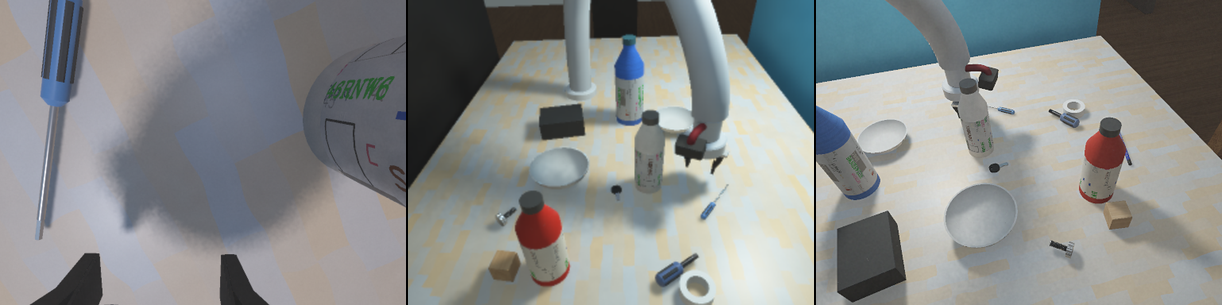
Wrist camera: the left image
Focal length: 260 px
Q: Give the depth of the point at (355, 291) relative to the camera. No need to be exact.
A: 13 centimeters.
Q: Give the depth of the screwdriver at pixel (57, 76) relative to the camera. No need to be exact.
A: 9 centimeters.
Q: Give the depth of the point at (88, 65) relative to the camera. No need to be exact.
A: 10 centimeters.
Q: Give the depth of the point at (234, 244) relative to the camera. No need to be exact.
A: 12 centimeters.
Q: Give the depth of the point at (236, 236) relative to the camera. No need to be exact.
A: 12 centimeters.
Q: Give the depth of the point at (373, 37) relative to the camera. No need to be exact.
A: 11 centimeters.
